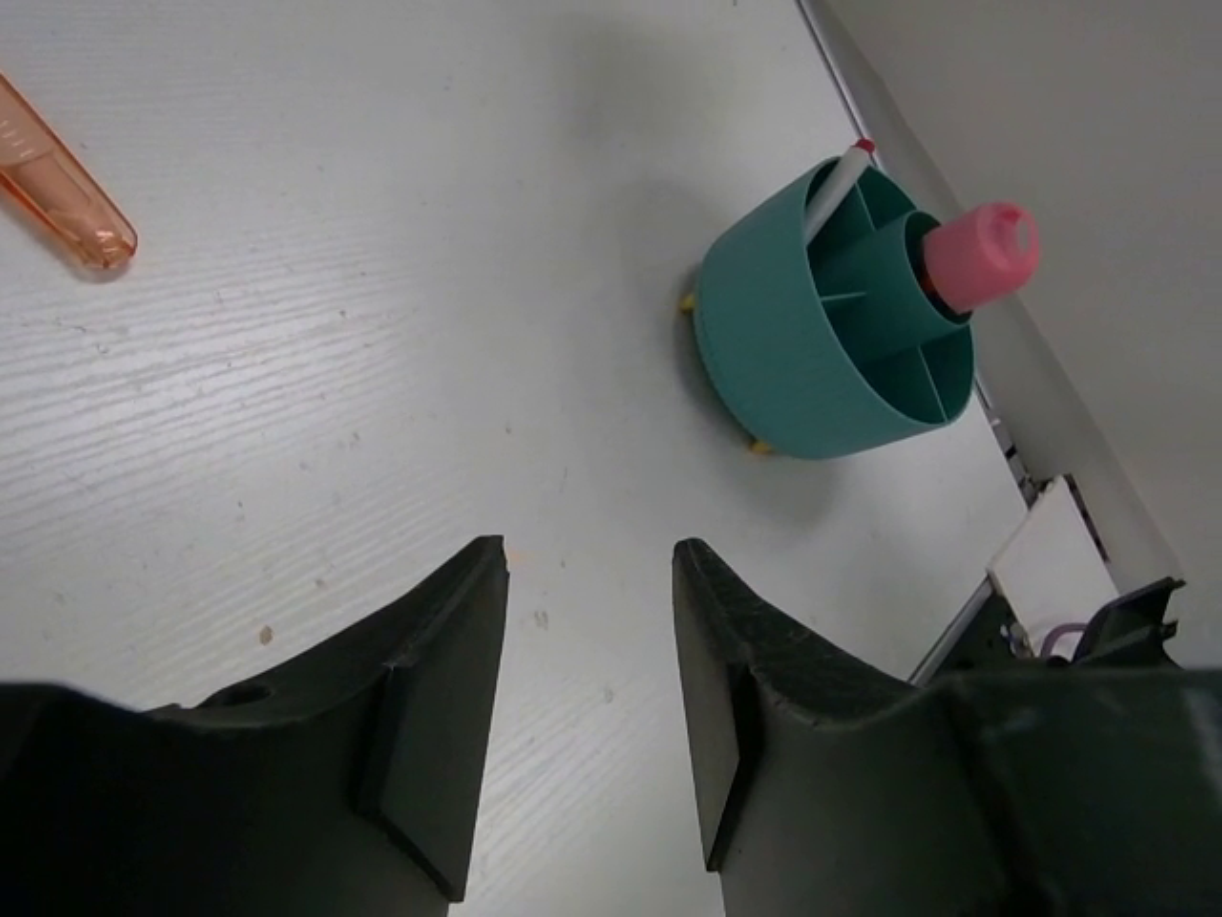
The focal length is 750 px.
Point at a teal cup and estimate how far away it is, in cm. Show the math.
Pixel: (829, 352)
Edges: (786, 189), (870, 447)
Span in the image = sqrt((870 - 786)^2 + (447 - 189)^2) = 271 px
True span ≈ 13.4 cm
Distance = focal length * true span / span in the image = 750 * 13.4 / 271 = 37.1 cm
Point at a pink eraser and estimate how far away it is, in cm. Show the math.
Pixel: (982, 256)
Edges: (965, 214), (1000, 295)
Span in the image = sqrt((1000 - 965)^2 + (295 - 214)^2) = 88 px
True span ≈ 4.0 cm
Distance = focal length * true span / span in the image = 750 * 4.0 / 88 = 34.1 cm
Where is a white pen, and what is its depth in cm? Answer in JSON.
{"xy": [854, 161], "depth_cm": 36.6}
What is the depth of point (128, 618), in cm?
22.8
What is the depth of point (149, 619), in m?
0.23
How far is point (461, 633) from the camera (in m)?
0.11
